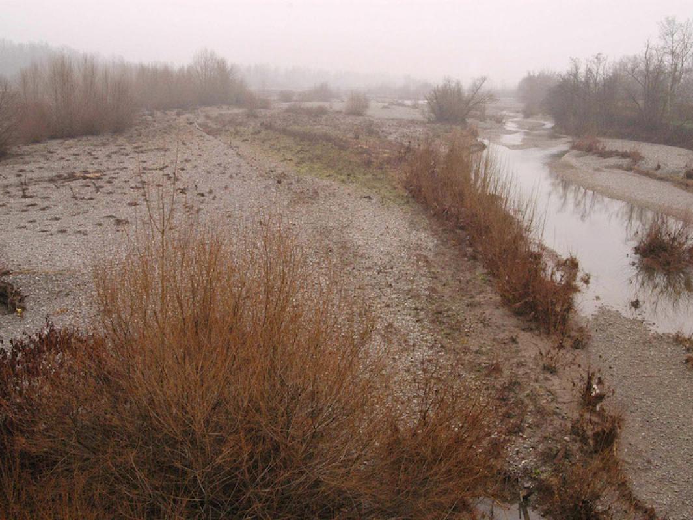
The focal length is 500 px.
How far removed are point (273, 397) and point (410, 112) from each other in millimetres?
39403

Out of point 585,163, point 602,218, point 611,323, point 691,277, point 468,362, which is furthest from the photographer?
point 585,163

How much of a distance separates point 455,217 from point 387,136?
14477 mm

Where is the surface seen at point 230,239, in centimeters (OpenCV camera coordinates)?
(-114, -20, 487)

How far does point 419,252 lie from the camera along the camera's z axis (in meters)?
10.8

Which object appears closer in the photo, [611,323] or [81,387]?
[81,387]

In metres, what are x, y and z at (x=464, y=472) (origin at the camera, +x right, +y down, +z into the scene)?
(0.95, 1.70, 3.97)

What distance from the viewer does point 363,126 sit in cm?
2837

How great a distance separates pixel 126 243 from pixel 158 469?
663cm

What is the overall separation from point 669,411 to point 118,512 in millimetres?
5965

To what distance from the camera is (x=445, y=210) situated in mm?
13019

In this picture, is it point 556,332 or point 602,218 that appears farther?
point 602,218

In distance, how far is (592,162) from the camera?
74.0 ft

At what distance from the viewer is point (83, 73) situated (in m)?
21.0

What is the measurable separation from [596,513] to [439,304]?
175 inches

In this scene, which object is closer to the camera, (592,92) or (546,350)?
(546,350)

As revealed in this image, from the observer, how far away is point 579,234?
1328cm

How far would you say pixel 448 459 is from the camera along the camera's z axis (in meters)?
3.80

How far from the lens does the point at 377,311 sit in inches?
309

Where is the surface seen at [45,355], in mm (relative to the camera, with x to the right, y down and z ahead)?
(-2735, 868, 4529)

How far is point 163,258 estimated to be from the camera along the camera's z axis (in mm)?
3755

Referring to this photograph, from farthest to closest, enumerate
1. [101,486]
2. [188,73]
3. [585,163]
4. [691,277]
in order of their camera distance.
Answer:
[188,73]
[585,163]
[691,277]
[101,486]

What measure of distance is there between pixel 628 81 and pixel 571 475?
3453 centimetres
